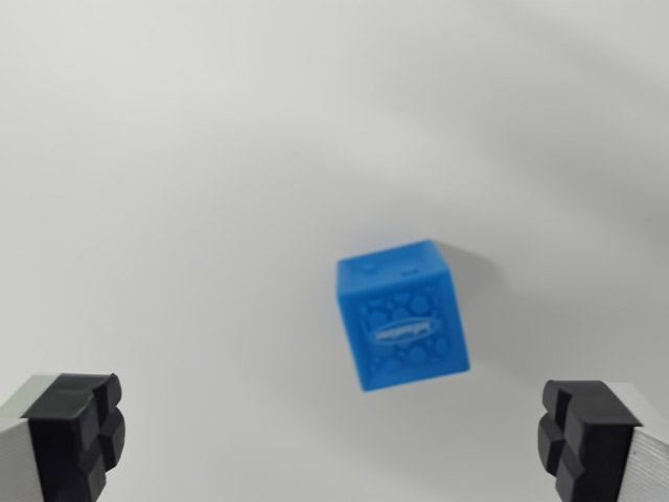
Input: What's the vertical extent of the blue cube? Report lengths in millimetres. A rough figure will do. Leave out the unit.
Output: 52
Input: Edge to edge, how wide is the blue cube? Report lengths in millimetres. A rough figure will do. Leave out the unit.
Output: 52
